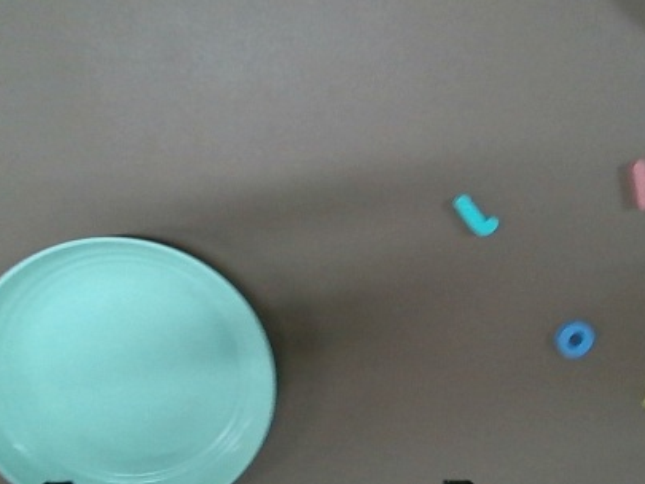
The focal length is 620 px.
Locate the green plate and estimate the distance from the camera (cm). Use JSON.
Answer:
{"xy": [117, 381], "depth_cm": 40.5}

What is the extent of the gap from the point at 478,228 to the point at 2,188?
0.305 meters

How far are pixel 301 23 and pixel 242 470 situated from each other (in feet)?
0.944

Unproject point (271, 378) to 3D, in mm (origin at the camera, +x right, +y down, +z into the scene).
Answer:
(-33, 87, 390)

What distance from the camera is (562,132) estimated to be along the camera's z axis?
1.338ft

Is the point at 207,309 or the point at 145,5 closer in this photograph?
the point at 145,5

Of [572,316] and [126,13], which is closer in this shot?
[126,13]

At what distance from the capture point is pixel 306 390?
0.426m

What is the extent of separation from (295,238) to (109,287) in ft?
0.407

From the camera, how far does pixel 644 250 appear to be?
43.0cm

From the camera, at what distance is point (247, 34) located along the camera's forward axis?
0.376m

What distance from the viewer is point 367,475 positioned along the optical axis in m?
0.444

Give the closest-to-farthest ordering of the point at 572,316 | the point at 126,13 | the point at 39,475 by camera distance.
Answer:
1. the point at 126,13
2. the point at 39,475
3. the point at 572,316

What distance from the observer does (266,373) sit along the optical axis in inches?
15.40

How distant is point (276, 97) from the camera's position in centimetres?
38.5

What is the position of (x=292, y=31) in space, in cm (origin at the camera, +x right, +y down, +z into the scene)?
(-1.9, -12.8, 37.8)

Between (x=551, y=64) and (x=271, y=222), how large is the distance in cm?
20.4

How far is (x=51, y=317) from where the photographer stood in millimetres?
392
